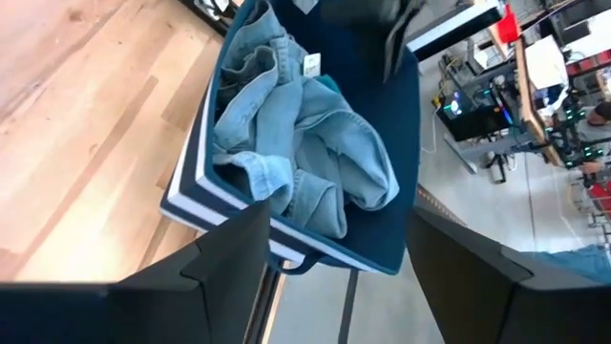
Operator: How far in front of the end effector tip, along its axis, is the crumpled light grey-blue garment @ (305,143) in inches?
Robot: 13.0 inches.
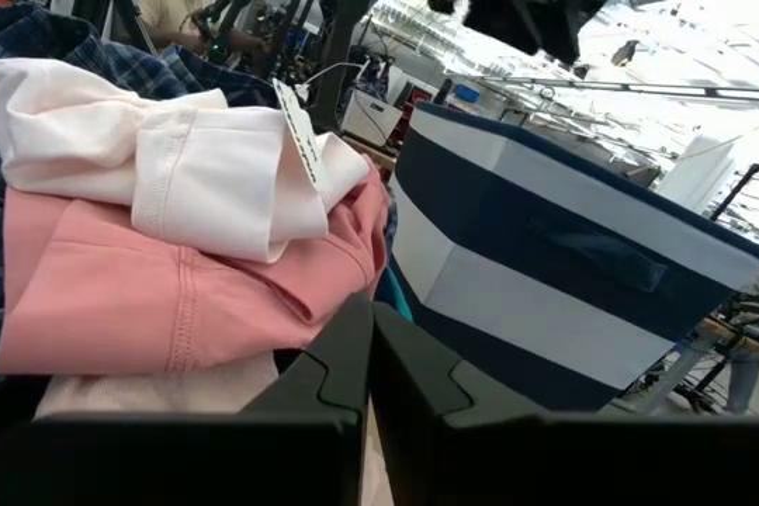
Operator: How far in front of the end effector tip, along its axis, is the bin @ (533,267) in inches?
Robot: 10.2 inches.
